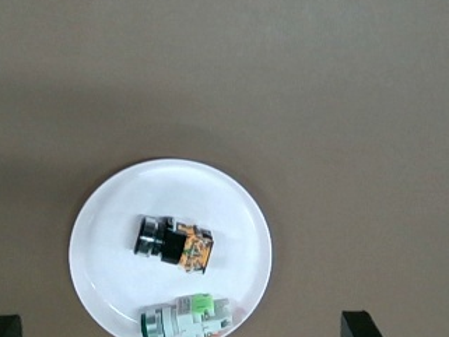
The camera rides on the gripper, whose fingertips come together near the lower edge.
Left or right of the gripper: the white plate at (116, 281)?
left
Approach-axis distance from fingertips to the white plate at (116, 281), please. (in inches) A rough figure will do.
13
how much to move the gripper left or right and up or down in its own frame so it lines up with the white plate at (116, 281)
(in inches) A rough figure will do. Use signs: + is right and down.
-3, 5
